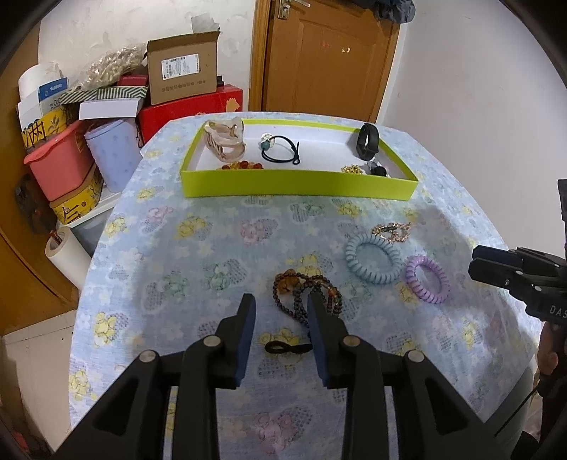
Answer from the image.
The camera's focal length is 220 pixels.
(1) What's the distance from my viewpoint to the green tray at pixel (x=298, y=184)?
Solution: 22 centimetres
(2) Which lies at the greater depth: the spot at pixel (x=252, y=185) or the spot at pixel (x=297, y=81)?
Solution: the spot at pixel (x=297, y=81)
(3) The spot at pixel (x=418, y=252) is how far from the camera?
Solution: 19 centimetres
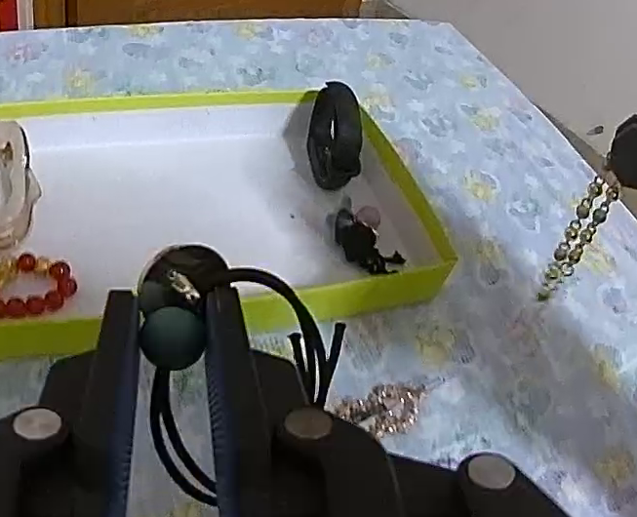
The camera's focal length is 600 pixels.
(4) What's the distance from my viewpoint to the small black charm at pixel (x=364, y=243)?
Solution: 33 centimetres
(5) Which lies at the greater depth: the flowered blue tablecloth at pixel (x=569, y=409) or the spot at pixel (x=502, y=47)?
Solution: the spot at pixel (x=502, y=47)
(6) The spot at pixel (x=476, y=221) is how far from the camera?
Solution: 39 centimetres
